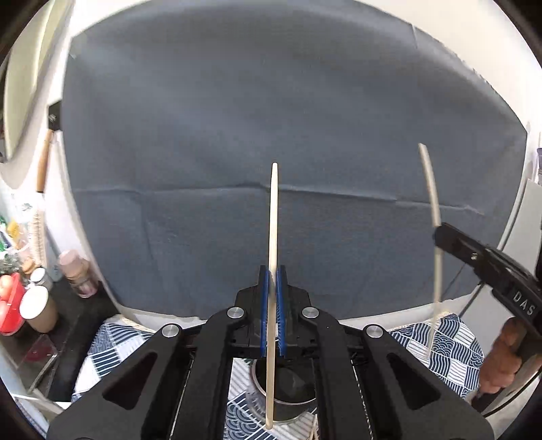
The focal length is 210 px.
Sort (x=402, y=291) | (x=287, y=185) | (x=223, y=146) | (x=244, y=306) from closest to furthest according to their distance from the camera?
(x=244, y=306) < (x=223, y=146) < (x=287, y=185) < (x=402, y=291)

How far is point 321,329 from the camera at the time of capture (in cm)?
6.9

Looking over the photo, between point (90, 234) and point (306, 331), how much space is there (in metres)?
0.442

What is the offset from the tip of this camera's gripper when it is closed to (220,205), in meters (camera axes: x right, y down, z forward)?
(-0.067, -0.056, 0.150)

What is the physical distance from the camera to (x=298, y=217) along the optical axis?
0.292 meters

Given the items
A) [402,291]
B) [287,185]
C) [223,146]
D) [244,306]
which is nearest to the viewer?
[244,306]

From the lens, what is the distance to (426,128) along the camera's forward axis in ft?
0.751

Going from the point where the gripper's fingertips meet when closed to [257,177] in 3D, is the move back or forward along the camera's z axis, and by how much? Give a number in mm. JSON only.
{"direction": "forward", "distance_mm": 133}

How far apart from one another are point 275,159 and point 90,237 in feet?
1.285

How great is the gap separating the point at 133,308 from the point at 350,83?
62.5cm

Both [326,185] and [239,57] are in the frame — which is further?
[326,185]

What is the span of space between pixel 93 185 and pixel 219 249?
254mm

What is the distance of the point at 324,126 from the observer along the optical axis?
23.5cm

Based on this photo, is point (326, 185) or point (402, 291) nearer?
point (326, 185)

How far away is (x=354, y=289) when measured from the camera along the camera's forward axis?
1.225ft

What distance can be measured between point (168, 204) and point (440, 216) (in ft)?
1.563

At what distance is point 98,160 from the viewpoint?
238mm

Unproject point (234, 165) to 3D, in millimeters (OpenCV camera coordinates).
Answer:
(-45, -70, 255)

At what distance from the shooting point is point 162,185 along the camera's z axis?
0.264m

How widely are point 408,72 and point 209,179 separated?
0.326 meters

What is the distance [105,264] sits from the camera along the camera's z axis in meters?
0.339

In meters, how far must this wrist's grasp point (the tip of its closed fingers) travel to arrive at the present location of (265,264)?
0.204

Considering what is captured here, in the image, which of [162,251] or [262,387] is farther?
[162,251]

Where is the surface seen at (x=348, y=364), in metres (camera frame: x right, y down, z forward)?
(0.025, 0.047, 0.052)

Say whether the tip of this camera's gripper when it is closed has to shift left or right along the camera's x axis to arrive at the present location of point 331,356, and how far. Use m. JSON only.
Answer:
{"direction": "right", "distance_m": 0.021}

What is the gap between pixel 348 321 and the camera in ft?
1.413

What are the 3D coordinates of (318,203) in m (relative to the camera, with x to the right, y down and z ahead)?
(0.068, -0.023, 0.283)
